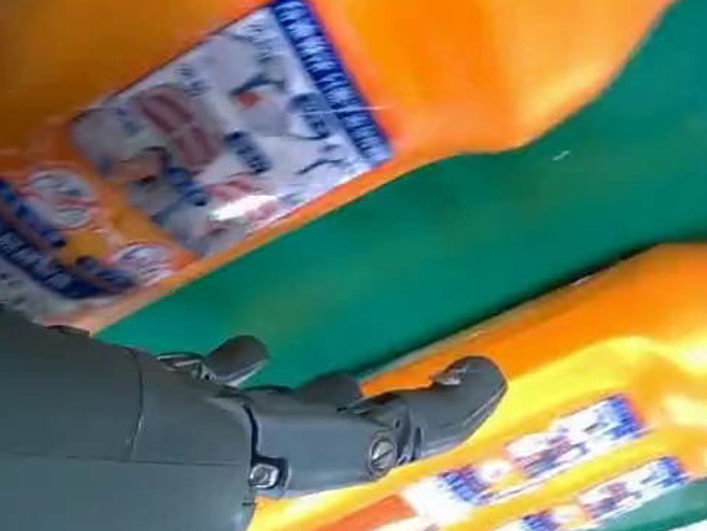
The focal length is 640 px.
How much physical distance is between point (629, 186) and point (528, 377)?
0.088 meters

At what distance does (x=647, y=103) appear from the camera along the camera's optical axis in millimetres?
218

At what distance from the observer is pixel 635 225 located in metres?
0.268

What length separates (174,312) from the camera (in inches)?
9.92

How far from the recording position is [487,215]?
24.5 cm

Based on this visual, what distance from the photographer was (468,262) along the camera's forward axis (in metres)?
0.264

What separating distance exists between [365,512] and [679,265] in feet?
0.604

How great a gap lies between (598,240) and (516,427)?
89 mm

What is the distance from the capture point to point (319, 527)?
1.047ft

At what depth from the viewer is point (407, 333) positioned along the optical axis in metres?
0.295

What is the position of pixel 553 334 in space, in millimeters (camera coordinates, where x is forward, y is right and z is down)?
(270, 84, 29)

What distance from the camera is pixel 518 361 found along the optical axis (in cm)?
27.2

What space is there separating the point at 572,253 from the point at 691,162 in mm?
58

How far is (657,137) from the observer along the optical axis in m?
0.231

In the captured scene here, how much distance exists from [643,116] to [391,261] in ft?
0.344

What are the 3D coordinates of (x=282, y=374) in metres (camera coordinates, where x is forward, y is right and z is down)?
(0.301, -0.033, 0.051)

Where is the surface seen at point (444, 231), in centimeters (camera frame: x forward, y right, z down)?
(24.8, 3.5, -1.3)

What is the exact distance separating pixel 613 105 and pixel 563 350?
4.09 inches
